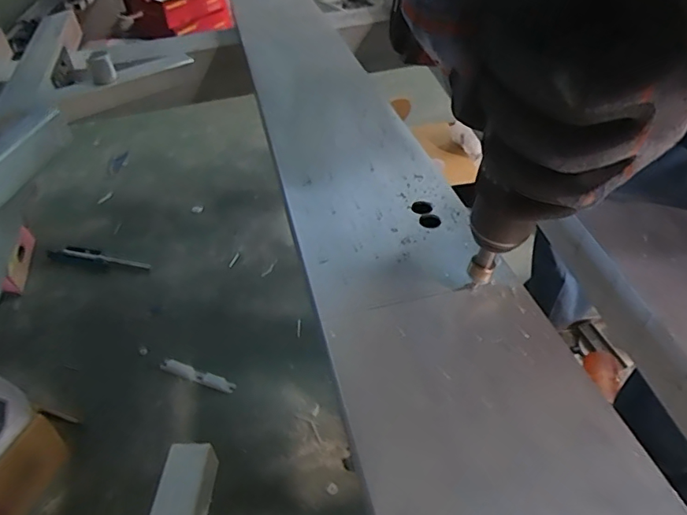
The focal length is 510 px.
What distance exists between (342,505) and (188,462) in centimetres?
62.4

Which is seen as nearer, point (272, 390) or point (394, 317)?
point (394, 317)

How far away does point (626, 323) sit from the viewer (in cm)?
36.9

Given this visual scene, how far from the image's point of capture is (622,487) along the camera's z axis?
263 millimetres

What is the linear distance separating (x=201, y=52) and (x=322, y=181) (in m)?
0.578

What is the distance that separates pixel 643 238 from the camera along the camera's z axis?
397mm

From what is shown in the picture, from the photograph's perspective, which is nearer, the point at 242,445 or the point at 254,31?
the point at 254,31

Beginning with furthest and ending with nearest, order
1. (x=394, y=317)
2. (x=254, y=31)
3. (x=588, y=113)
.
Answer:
(x=254, y=31)
(x=394, y=317)
(x=588, y=113)

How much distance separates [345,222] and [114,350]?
0.881m

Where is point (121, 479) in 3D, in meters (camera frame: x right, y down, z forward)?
(-0.431, 0.433, 0.985)

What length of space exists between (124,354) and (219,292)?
9.84 inches

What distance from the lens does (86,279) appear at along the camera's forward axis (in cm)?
127.4

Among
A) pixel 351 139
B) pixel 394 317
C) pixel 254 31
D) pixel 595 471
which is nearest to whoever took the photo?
pixel 595 471

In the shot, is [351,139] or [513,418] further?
[351,139]

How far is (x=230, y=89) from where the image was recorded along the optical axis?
3.330 ft

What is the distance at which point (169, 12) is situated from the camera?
6.735 feet

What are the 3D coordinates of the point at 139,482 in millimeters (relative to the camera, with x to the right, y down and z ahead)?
(-406, 447, 1007)

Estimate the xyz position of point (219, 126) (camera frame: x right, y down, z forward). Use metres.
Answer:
(-0.430, -0.455, 1.757)

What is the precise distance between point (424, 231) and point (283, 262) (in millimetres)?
907

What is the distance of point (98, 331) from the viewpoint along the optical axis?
45.49 inches

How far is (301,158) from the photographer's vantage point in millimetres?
510

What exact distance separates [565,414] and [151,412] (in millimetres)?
947

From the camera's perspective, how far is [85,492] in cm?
93.4
